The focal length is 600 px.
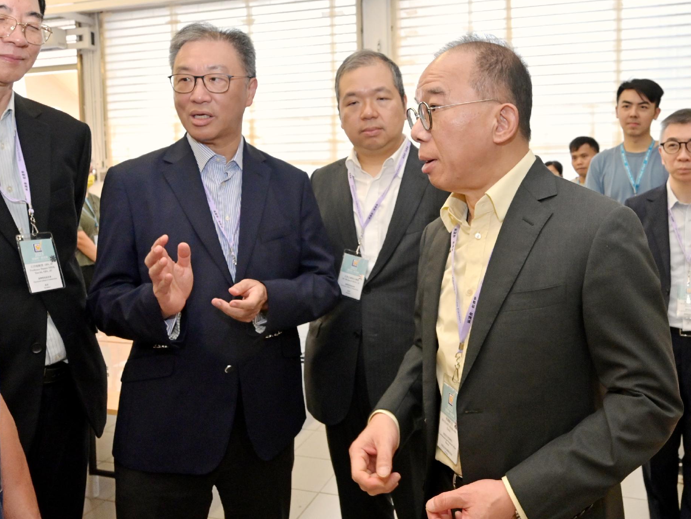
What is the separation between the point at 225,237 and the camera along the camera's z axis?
70.7 inches

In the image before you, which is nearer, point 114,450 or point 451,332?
point 451,332

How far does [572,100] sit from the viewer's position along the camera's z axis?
187 inches

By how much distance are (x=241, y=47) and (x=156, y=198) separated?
20.1 inches

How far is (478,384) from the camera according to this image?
1241 millimetres

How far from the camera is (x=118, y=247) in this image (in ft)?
5.70

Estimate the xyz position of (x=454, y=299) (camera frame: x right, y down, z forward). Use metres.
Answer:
(0.26, 0.09, 1.39)

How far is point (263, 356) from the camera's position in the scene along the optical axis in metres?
1.75

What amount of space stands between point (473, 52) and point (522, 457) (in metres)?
0.87

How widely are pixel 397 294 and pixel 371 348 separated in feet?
0.67

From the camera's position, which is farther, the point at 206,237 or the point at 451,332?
the point at 206,237

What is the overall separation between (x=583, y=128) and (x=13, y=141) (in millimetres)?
4301

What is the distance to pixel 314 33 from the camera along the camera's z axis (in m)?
5.40

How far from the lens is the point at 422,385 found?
146 cm

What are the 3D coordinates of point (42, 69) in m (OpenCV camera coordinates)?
(-3.21, -2.08, 6.73)

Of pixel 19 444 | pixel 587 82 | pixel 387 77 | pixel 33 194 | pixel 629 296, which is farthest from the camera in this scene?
pixel 587 82

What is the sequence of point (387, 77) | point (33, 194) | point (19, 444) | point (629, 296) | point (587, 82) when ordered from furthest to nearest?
point (587, 82) > point (387, 77) > point (33, 194) > point (19, 444) > point (629, 296)

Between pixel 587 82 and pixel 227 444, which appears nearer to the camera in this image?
pixel 227 444

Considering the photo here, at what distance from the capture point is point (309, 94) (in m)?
5.53

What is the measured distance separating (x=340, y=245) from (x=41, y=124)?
100cm

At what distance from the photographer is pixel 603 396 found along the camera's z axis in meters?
1.26

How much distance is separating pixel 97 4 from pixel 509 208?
5.87 meters

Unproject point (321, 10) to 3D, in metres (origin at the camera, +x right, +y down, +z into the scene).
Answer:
(-0.19, -2.28, 5.34)
